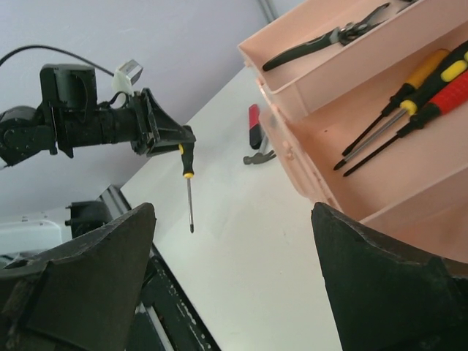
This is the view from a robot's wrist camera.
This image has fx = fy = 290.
### If depth keying removed only the more distant of the smaller yellow-and-black screwdriver located at [187, 148] and the red-handled screwdriver located at [454, 94], would the red-handled screwdriver located at [454, 94] disappear from the picture?
No.

### Once the picture is rotated 180 degrees, which would have the smaller top-origin y pixel value, the smaller yellow-and-black screwdriver located at [187, 148] or the red-handled screwdriver located at [454, 94]?
The smaller yellow-and-black screwdriver.

### If the arm picks up objects in order from the right of the image to the left, which does it grab first, the smaller yellow-and-black screwdriver located at [187, 148] or the red-handled screwdriver located at [454, 94]?
The red-handled screwdriver.

### If the smaller yellow-and-black screwdriver located at [187, 148] and the red-handled screwdriver located at [454, 94] swapped places, on which side of the red-handled screwdriver located at [454, 94] would the smaller yellow-and-black screwdriver located at [187, 148] then be in the image, right or left?
Right.

### If the arm drove the camera straight at either of the smaller yellow-and-black screwdriver located at [187, 148] or the red-handled screwdriver located at [454, 94] at the same speed, which would leave more time to stop before impact?
The smaller yellow-and-black screwdriver.

### Should the camera swing right or left to carry the toolbox located at [324, 95] away from the centre of the view?
Left.

